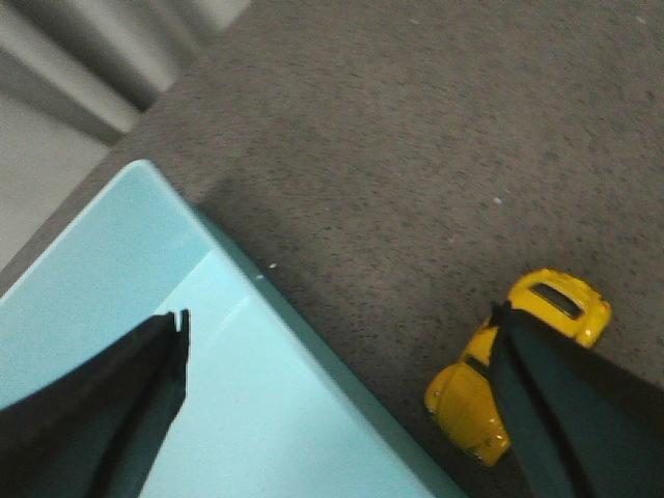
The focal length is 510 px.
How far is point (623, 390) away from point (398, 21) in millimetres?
409

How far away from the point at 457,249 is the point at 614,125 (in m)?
0.121

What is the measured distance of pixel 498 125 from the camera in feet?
1.135

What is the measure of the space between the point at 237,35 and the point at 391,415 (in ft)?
1.308

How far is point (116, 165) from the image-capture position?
503mm

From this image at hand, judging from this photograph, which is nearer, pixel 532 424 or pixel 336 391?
pixel 532 424

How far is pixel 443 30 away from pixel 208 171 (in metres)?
0.228

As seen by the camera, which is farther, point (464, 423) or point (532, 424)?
point (464, 423)

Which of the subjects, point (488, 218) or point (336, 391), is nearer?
point (336, 391)

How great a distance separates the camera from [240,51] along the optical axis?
0.504m

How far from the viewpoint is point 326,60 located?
0.447 m

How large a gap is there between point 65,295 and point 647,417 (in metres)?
0.346

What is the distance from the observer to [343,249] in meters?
0.353

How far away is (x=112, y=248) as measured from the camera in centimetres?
33.9

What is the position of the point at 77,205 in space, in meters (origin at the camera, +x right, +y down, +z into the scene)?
(-0.247, -0.019, 0.495)

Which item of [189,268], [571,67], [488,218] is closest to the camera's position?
[488,218]

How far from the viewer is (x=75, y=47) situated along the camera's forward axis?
465 mm

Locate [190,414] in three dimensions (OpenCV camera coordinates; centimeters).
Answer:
(-9.5, 12.6, 34.2)

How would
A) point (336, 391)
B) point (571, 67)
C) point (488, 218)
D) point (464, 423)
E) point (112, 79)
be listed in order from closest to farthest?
point (336, 391) < point (464, 423) < point (488, 218) < point (571, 67) < point (112, 79)

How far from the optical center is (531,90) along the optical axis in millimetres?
347

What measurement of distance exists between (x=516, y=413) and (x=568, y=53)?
31.9cm

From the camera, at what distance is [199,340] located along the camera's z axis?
36.5 centimetres

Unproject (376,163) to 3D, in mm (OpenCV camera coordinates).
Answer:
(32, -46, 375)
